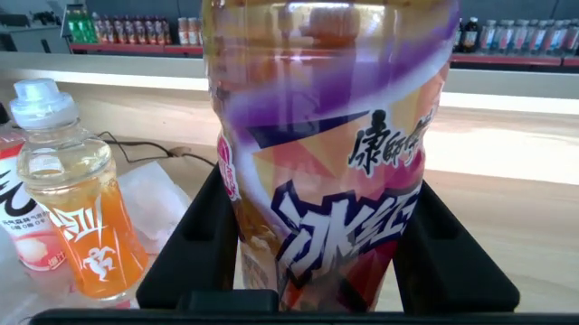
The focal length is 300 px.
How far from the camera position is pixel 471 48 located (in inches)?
62.90

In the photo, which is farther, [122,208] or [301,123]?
[122,208]

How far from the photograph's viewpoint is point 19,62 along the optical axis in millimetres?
597

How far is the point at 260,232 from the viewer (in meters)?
0.081

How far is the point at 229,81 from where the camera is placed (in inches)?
2.41

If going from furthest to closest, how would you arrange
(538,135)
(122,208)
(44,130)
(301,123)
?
(538,135) → (122,208) → (44,130) → (301,123)

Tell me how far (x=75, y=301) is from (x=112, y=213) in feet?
0.385

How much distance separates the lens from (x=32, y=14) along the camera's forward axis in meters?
2.865

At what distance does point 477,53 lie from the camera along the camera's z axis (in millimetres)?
1592

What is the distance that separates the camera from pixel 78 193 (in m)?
0.243

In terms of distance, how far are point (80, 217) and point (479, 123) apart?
0.533 metres

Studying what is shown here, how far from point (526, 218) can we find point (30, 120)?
0.567 m

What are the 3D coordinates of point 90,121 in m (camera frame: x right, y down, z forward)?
(-0.445, -0.093, 0.661)

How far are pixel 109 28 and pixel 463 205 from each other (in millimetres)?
2088

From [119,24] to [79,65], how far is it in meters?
1.534

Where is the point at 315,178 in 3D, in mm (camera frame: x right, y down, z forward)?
(6, 3, 66)

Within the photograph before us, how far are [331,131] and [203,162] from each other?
52.0cm

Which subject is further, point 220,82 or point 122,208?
point 122,208

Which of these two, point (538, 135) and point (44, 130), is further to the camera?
point (538, 135)

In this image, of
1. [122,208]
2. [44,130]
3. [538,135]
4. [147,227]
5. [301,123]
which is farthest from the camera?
[538,135]

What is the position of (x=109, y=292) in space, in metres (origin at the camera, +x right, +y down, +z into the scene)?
(-0.182, 0.130, 0.298)

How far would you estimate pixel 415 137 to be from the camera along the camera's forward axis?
6.7 centimetres

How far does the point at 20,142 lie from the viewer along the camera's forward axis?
0.264 meters
